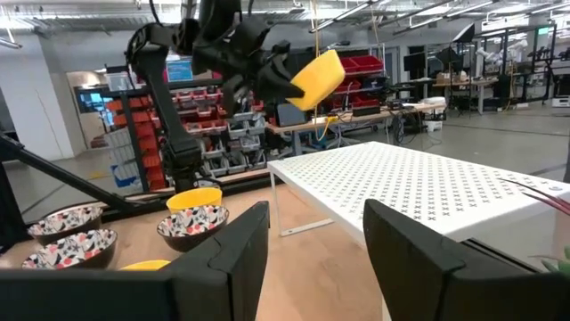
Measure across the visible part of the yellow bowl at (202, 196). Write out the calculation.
Real size: about 11.5 cm
Edge pixels: (166, 204), (221, 194)
Size in the image = sqrt((221 - 166)^2 + (204 - 194)^2) = 56 px
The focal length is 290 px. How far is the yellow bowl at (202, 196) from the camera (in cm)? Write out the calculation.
Depth = focal length * real size / size in the image = 290 * 11.5 / 56 = 59.6 cm
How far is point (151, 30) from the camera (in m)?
0.638
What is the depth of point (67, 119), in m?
4.524
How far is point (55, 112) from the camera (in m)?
4.420
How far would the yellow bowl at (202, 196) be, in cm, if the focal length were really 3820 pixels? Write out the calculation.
Depth = focal length * real size / size in the image = 3820 * 11.5 / 56 = 784.5 cm
